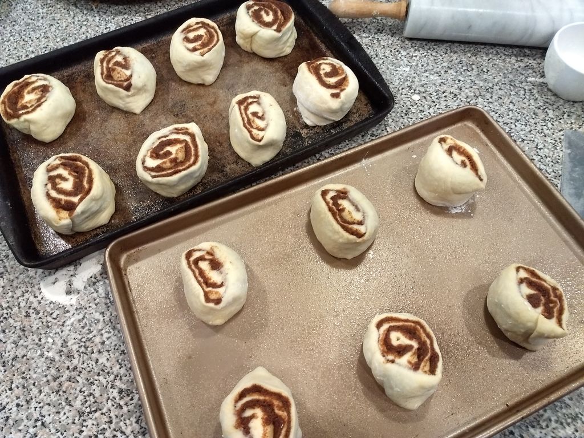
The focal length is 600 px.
For this image, is the camera closer to the point at (75,303) or not, when compared with the point at (565,64)?
Answer:
Yes.
For this image, is the camera closer to the point at (558,171) or not, when compared with the cinnamon roll located at (403,357)?
Answer:
No.
What's the depth to the point at (141,226)? Roughly is fine.
Answer:
It's roughly 19 inches from the lens.
How far is the point at (75,303) from the cinnamon roll located at (403,357)? Roughly is fine.
Answer:
10 inches or so.
